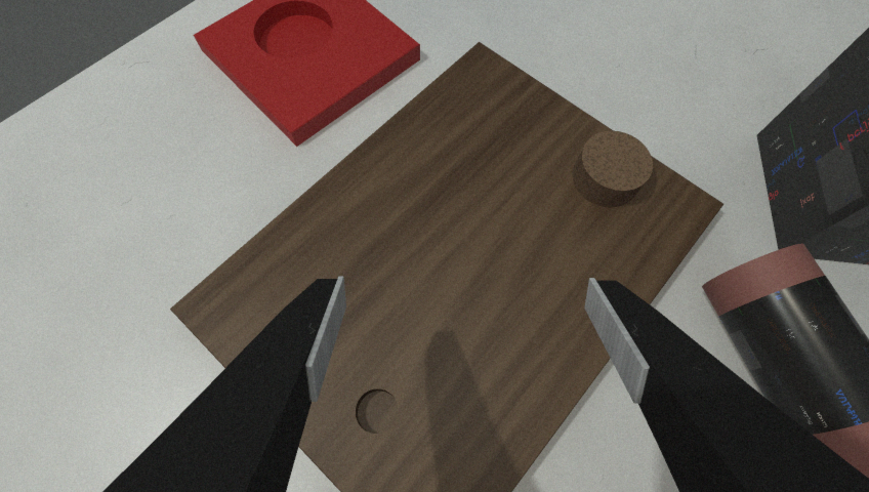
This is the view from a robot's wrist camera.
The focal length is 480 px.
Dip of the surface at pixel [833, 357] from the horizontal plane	19°
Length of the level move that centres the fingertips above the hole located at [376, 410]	4 cm
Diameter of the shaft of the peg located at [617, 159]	3 cm
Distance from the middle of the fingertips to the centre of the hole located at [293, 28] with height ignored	20 cm
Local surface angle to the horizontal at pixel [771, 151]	90°
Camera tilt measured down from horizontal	67°
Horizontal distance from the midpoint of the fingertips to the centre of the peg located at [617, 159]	11 cm
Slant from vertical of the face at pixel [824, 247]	0°
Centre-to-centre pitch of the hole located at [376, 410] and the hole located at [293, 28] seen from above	22 cm
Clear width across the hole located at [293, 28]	5 cm
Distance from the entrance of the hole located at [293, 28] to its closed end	1 cm
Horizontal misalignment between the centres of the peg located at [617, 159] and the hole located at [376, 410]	16 cm
